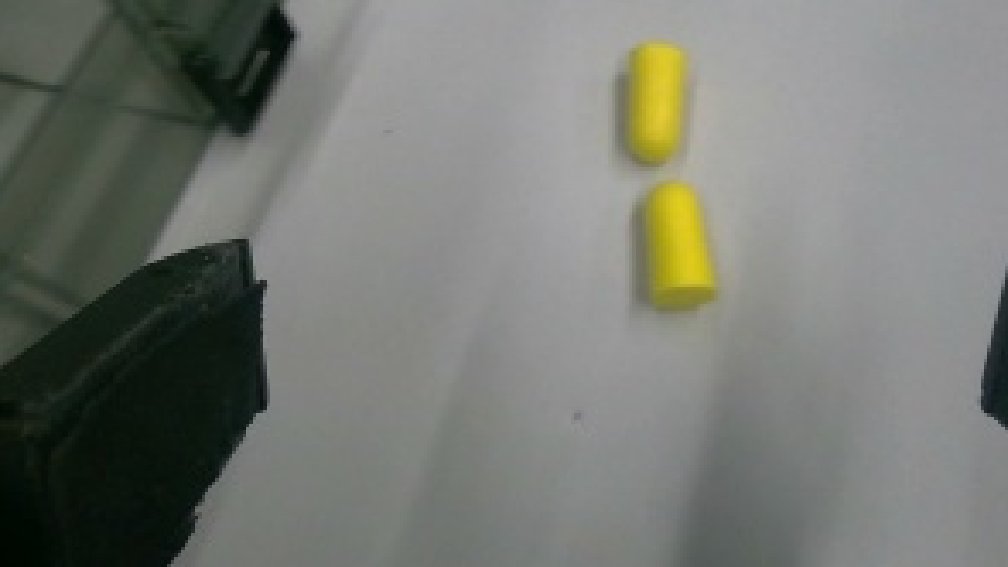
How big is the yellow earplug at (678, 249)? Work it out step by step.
True span ≈ 2.5 cm
Endpoints: (672, 182), (685, 308)
Apparent span = √((685 − 672)² + (308 − 182)²) = 127 px
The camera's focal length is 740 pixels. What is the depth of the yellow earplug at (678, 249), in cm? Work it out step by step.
Depth = focal length × true span / apparent span = 740 × 2.5 / 127 = 14.6 cm
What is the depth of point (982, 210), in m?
0.156
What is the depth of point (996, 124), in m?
0.164
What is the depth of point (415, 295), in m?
0.148
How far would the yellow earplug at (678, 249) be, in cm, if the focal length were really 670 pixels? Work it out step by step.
Depth = focal length × true span / apparent span = 670 × 2.5 / 127 = 13.2 cm
